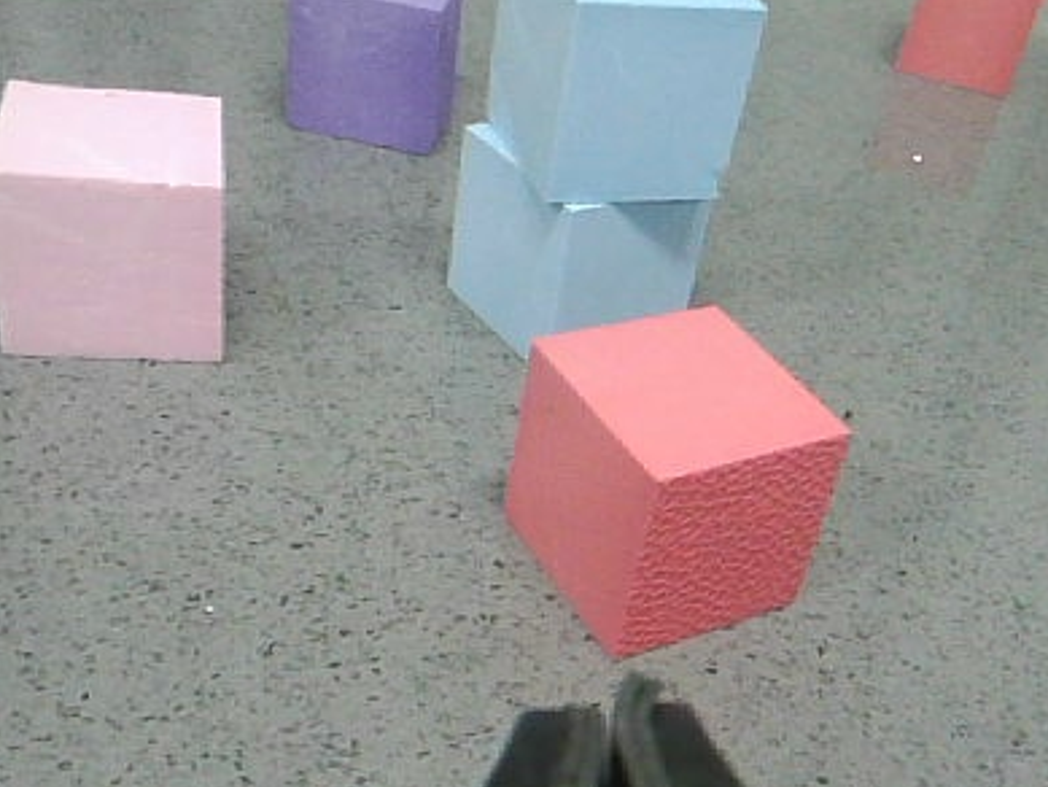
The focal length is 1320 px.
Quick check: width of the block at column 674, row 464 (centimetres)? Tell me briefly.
Around 9.4cm, I'd say.
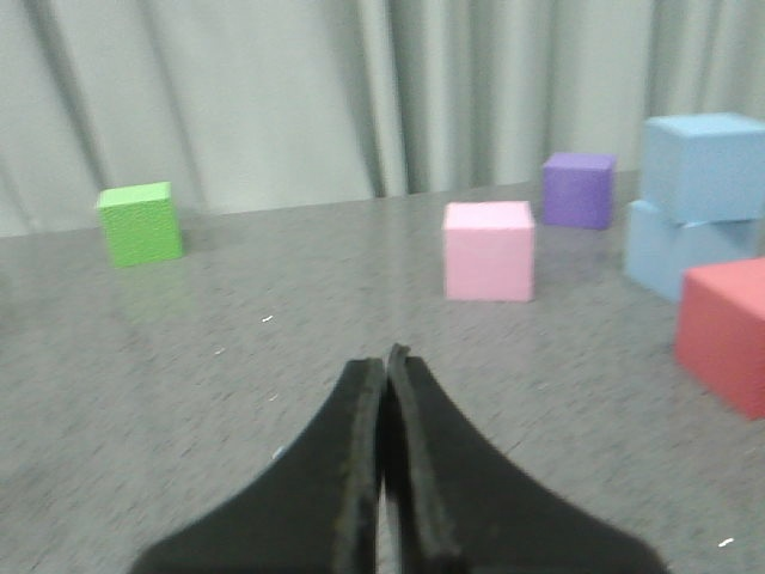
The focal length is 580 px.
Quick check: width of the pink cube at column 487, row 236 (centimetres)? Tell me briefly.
Around 6.2cm, I'd say.
